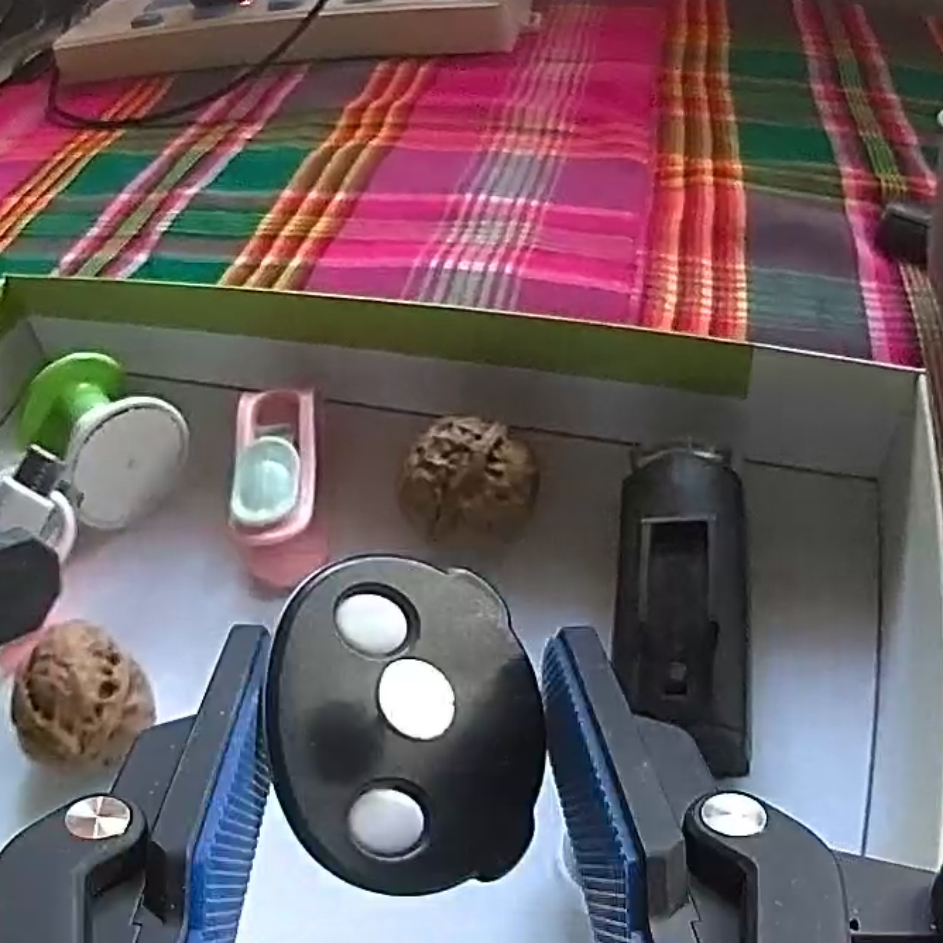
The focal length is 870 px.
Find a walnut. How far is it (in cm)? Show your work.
Location: (469, 475)
Opposite edges: (400, 480), (539, 480)
Size in the image = 539 - 400 = 139 px
True size ≈ 2.9 cm
Distance = focal length * true size / size in the image = 870 * 2.9 / 139 = 18.2 cm
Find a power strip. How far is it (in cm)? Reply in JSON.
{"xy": [401, 28], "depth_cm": 36.9}
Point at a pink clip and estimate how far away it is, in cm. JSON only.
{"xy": [275, 482], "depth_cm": 17.9}
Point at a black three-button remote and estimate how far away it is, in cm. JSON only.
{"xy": [403, 743], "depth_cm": 10.5}
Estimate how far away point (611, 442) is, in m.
0.199
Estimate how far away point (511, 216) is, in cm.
27.0
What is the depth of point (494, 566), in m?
0.183
